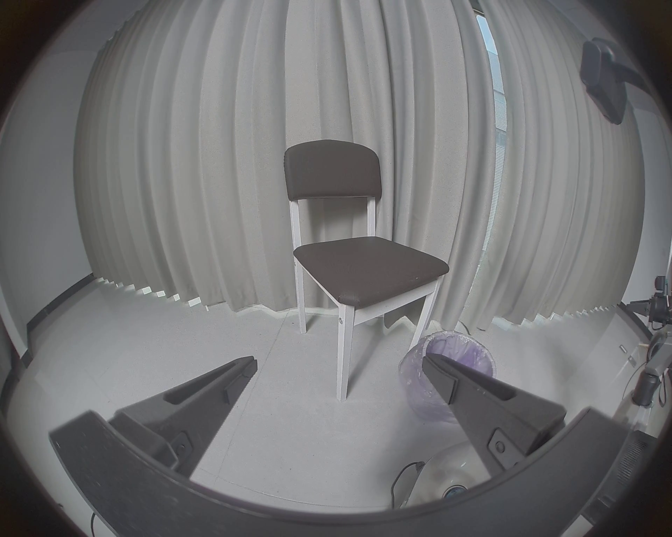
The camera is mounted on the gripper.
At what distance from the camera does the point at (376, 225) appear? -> 0.776m.
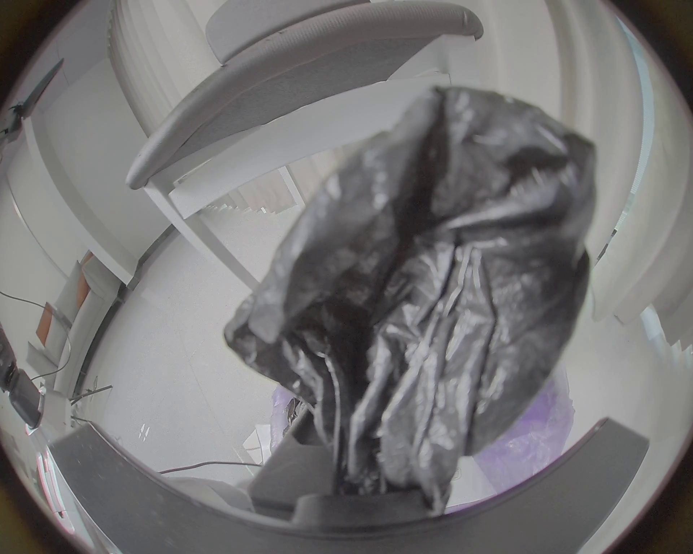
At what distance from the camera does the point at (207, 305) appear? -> 0.666m.
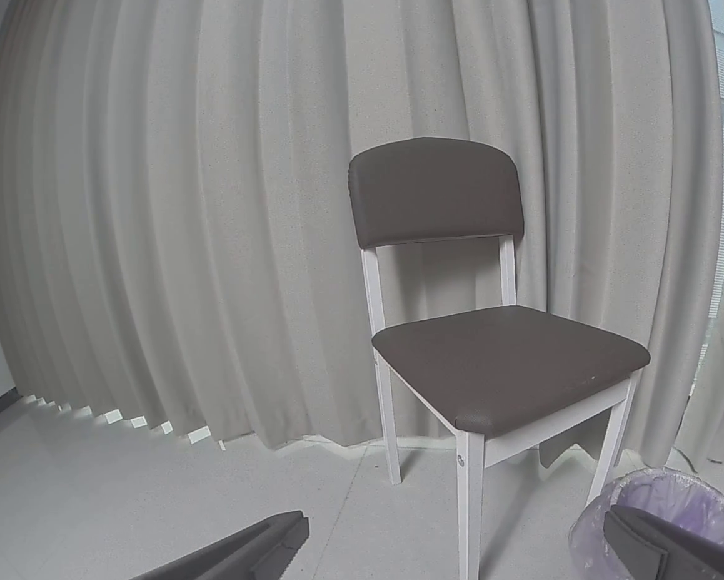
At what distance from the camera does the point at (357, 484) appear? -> 0.767m.
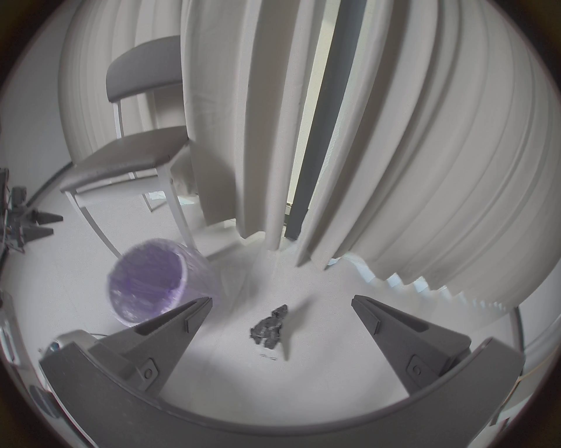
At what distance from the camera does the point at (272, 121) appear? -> 0.357m.
